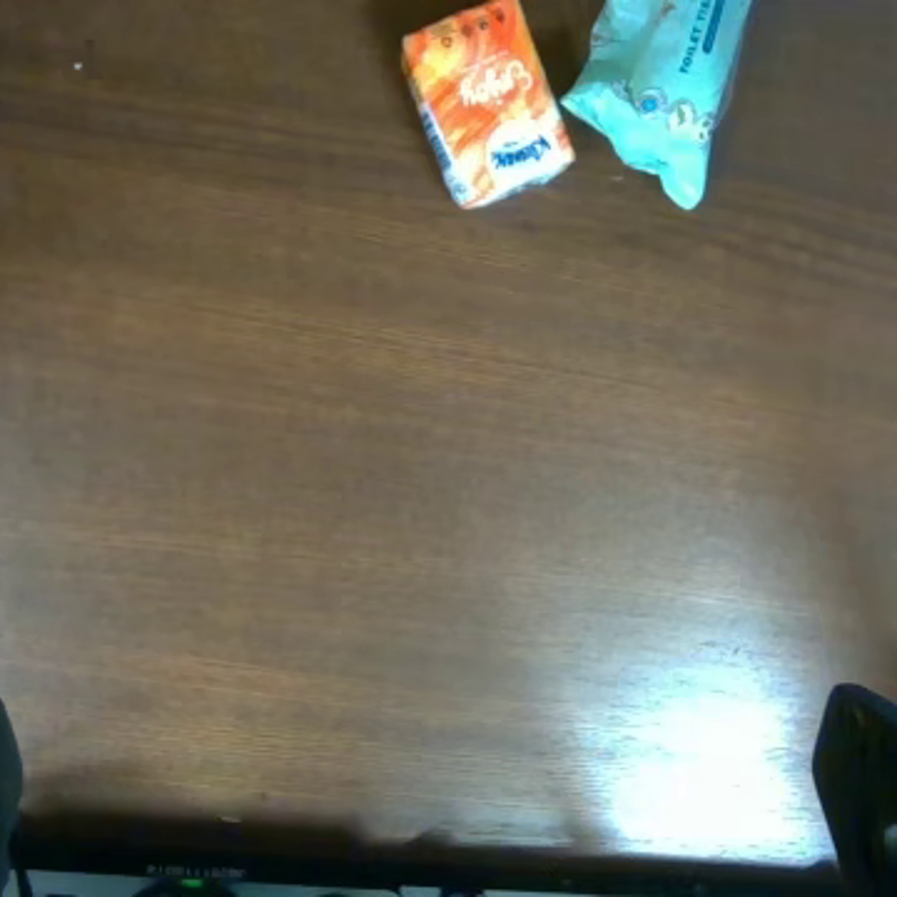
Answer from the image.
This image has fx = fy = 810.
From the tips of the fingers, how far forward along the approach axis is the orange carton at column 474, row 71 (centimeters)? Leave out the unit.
30.5
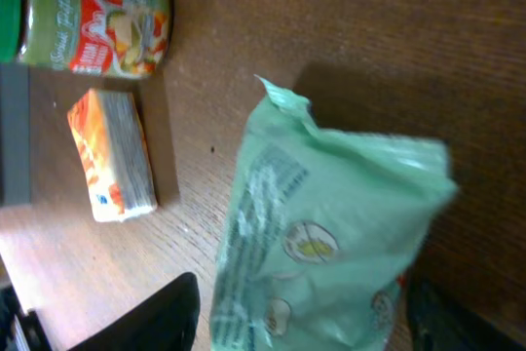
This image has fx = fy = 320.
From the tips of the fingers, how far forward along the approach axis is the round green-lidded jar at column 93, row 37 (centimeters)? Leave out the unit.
8.3
